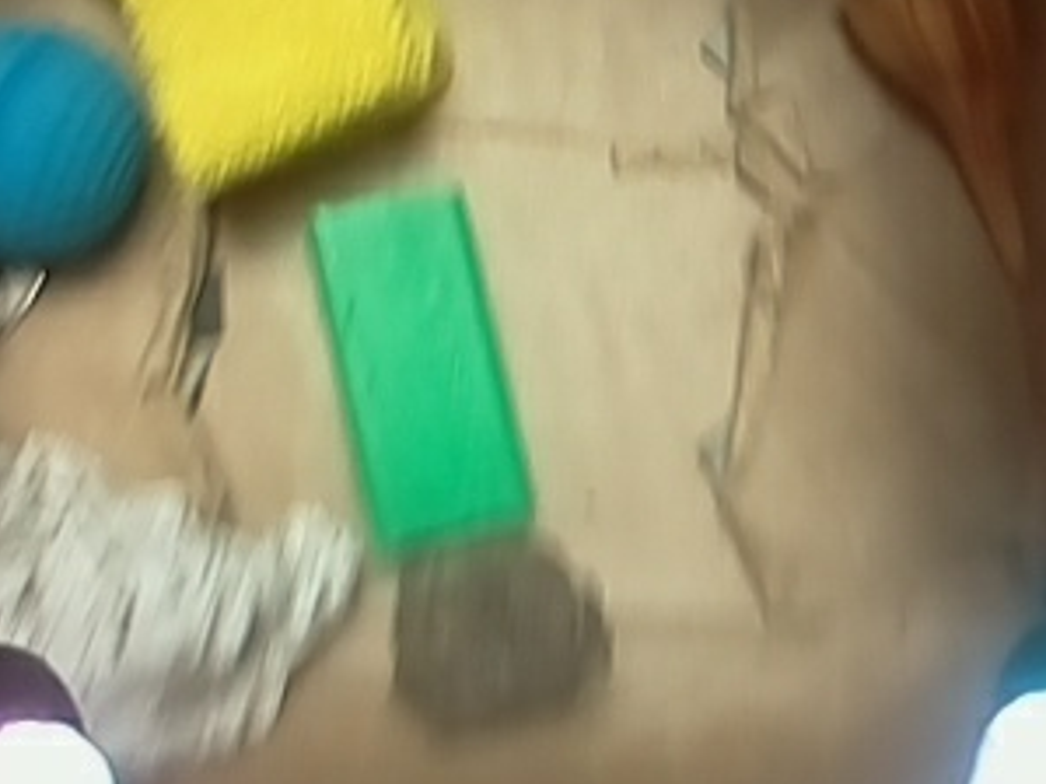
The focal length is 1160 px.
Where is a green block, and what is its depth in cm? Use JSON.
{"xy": [397, 253], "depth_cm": 20.7}
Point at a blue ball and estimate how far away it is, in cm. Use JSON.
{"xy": [22, 124], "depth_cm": 18.1}
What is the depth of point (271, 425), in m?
0.215
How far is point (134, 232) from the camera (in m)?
0.220
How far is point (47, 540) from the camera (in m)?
0.203
